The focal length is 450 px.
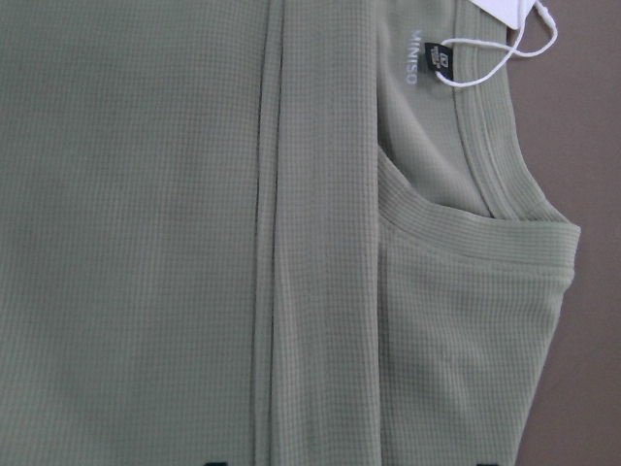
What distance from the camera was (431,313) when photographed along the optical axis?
18.3 cm

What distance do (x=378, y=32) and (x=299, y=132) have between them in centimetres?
6.0

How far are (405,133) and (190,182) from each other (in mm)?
92

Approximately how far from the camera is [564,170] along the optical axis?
203 mm

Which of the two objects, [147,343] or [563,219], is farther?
[563,219]

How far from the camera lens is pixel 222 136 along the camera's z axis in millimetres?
182

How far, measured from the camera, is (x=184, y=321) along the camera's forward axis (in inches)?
6.72

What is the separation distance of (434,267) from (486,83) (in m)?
0.088

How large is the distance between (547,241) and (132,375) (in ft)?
0.573

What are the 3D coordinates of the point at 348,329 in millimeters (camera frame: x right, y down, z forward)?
(15, 38, 175)

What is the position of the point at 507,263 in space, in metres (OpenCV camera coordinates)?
(0.082, 0.013, 0.188)

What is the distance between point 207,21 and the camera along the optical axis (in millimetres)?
188

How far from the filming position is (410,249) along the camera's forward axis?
18.6cm

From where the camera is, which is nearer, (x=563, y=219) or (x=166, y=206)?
(x=166, y=206)

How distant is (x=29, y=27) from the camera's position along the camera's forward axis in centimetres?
18.0

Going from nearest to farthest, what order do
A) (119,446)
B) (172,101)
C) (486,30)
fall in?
(119,446)
(172,101)
(486,30)

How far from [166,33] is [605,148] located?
203 mm

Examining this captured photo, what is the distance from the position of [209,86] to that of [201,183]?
0.133 feet

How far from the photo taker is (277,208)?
180 mm

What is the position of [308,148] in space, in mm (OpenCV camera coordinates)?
(-1, -35, 186)

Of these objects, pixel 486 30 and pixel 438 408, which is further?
pixel 486 30

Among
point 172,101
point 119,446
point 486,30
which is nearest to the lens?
point 119,446

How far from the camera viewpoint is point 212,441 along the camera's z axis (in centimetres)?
16.5
